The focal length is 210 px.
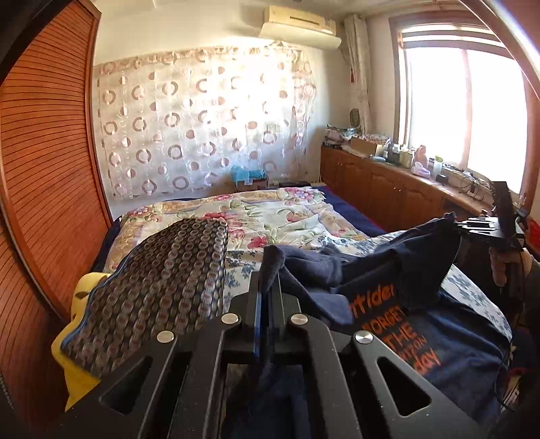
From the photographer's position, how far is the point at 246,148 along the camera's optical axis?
1980 millimetres

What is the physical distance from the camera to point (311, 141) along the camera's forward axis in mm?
2162

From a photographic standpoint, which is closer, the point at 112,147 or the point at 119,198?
the point at 112,147

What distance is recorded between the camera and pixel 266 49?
1.519 metres

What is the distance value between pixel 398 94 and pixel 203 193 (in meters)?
2.256

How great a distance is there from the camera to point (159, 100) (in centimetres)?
146.2

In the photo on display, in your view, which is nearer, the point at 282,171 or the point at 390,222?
the point at 390,222

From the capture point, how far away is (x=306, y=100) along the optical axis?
1.918 meters

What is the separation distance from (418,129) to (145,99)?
257.8 centimetres

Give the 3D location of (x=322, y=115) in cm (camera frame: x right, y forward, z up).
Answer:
(65.1, 206.1, 127.3)

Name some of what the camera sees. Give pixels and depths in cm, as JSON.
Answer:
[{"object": "navy shirt", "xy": [405, 304], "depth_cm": 17.2}]

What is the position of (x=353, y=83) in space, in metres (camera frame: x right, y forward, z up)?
(1.028, 1.834, 1.675)

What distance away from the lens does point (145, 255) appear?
0.295m

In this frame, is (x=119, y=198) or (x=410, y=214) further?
(x=119, y=198)

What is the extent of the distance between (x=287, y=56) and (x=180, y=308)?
2.355 meters

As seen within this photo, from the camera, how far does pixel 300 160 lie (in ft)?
7.266

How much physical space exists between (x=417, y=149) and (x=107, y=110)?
282.4 centimetres

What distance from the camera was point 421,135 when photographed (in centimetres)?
143.1
